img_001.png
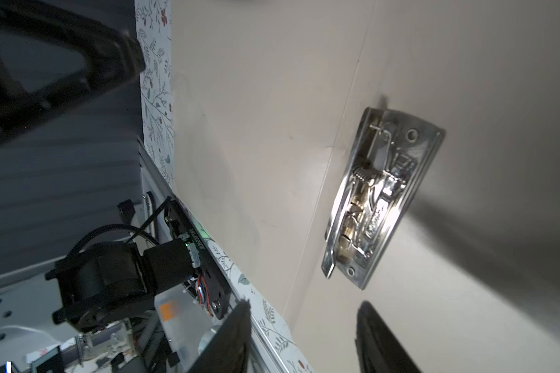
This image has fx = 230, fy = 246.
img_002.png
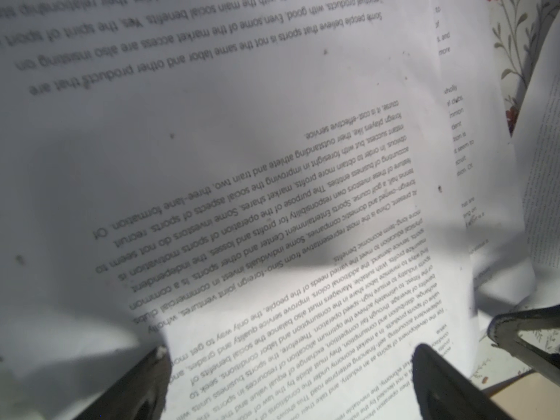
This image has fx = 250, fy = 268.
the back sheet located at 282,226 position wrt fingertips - left 3 millimeters / up 36 millimeters / forward 34 millimeters
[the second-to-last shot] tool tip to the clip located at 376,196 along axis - 52 millimeters
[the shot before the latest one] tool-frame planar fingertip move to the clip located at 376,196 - right 42 millimeters / up 22 millimeters
